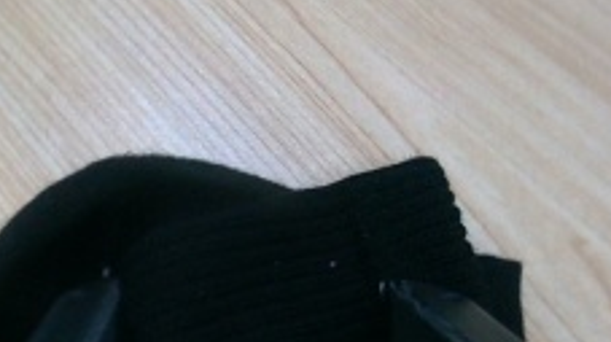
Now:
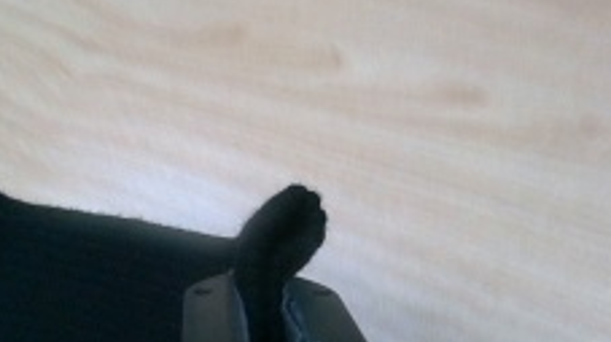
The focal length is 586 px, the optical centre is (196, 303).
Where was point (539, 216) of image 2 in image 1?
out of view
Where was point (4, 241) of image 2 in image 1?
out of view
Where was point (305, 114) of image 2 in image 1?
out of view
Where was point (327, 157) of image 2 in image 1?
out of view
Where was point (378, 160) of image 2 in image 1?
out of view
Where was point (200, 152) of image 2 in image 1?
out of view
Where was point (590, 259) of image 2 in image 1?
out of view
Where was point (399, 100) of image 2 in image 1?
out of view
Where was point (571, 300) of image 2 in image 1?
out of view
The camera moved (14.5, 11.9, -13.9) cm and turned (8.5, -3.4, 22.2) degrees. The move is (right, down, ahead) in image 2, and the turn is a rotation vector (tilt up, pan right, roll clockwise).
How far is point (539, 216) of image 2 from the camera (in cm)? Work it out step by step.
In image 1: out of view, so can't triangulate
Depth by eye ≈ 16.6 cm
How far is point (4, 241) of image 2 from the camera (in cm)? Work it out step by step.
In image 1: out of view, so can't triangulate
Depth by eye ≈ 17.9 cm
